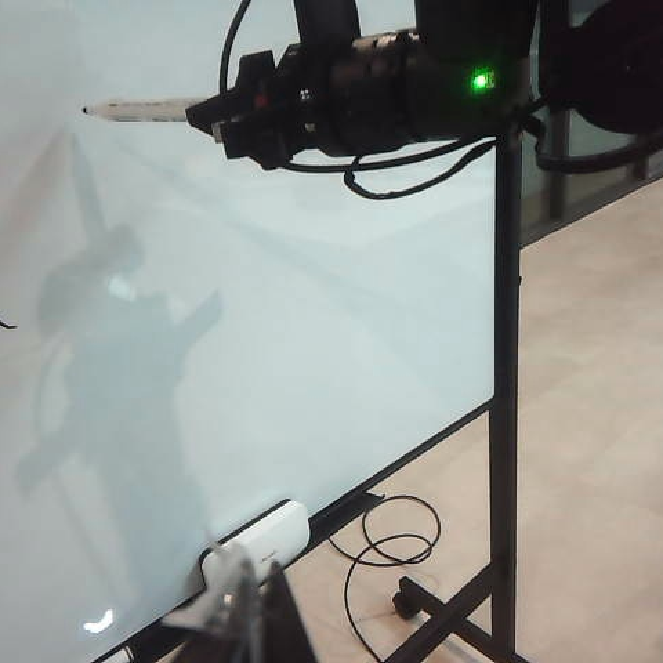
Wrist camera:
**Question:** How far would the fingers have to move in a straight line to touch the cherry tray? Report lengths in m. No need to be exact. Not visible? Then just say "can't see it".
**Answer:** can't see it

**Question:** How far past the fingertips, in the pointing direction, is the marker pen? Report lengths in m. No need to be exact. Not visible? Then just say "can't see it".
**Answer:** 0.39 metres

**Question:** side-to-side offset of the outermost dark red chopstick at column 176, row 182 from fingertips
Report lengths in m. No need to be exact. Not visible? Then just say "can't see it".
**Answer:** can't see it

